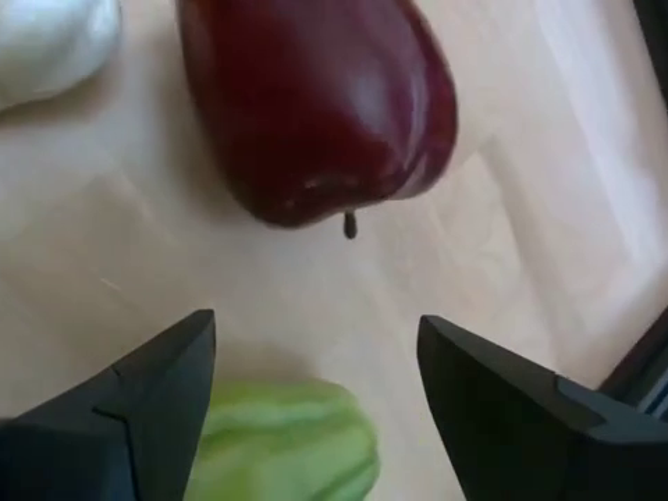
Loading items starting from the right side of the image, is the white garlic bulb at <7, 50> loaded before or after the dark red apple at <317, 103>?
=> after
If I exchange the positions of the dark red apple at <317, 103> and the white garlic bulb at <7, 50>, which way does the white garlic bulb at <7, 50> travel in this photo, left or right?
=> right
